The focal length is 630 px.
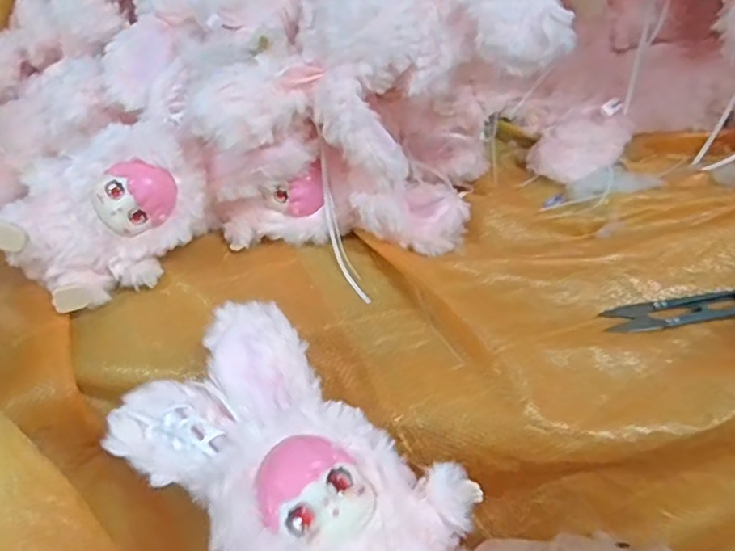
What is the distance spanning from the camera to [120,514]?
0.41 meters

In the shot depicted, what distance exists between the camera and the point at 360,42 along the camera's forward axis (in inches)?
16.40

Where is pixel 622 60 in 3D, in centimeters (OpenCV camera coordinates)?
(21.6, -18.3, 54.8)

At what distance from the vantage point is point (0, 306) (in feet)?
1.47

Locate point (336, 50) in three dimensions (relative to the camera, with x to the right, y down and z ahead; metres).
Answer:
(-0.021, -0.150, 0.421)

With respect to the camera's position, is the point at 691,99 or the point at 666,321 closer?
the point at 666,321

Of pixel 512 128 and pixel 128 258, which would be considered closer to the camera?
pixel 128 258

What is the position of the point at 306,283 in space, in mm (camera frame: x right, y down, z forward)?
(-46, 6, 465)

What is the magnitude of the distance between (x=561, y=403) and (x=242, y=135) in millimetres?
262

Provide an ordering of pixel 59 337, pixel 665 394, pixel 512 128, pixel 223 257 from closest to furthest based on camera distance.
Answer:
pixel 665 394, pixel 59 337, pixel 223 257, pixel 512 128

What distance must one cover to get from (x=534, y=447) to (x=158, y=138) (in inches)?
12.46

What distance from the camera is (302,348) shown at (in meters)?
0.36

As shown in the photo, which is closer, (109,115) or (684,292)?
(684,292)

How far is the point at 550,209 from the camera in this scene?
1.641 ft

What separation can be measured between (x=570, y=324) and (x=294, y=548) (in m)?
0.24

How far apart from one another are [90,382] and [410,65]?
1.006ft

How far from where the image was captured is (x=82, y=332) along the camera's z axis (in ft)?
1.45

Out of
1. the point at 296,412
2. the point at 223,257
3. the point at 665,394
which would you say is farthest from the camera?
the point at 223,257

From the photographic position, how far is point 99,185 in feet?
1.40

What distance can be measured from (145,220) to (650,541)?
403mm

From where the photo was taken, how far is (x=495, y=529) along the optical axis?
0.42 meters

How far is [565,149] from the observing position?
519 millimetres

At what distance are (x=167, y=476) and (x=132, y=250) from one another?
186 millimetres
